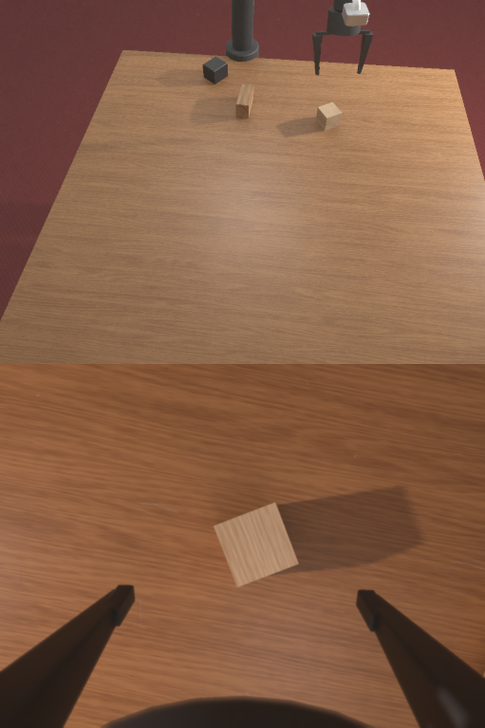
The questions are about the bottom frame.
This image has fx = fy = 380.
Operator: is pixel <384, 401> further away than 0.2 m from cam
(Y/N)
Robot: Y.
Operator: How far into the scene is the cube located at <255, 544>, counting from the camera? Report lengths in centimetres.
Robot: 23 cm.
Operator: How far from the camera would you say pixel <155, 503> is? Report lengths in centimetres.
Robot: 27 cm.
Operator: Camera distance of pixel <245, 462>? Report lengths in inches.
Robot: 11 in.
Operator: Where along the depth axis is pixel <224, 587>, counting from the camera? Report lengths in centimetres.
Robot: 27 cm.
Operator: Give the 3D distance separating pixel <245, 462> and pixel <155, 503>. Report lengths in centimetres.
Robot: 7 cm.
